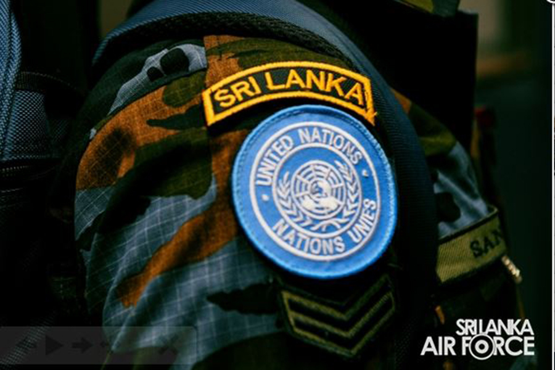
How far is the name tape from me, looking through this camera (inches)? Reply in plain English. The depth is 23.1 inches.
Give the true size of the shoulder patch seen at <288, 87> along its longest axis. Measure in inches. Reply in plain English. I'd guess 3.3 inches.
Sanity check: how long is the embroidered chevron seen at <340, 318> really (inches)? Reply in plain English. 2.0 inches end to end.
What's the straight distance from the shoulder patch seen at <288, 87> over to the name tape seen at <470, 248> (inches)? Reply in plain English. Just about 6.3 inches.
